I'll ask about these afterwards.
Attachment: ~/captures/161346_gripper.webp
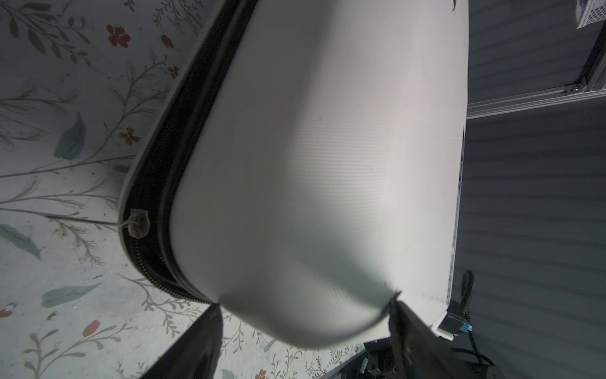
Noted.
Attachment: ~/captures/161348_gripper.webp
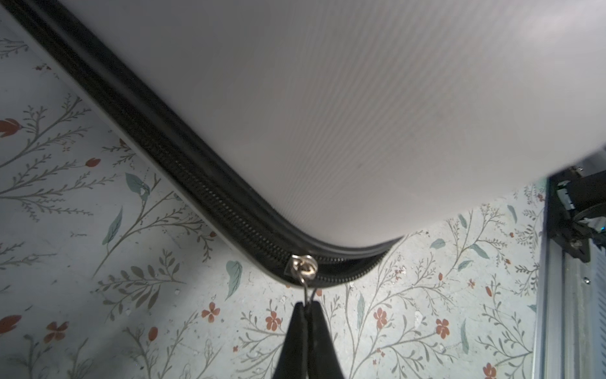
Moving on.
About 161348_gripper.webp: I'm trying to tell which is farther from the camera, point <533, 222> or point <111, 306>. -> Point <533, 222>.
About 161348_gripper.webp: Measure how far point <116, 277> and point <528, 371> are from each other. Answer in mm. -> 413 mm.
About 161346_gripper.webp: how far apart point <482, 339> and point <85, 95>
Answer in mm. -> 959 mm.
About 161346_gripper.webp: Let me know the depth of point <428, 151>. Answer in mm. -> 101 mm.
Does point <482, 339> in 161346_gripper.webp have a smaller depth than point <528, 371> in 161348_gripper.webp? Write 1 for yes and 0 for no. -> 0
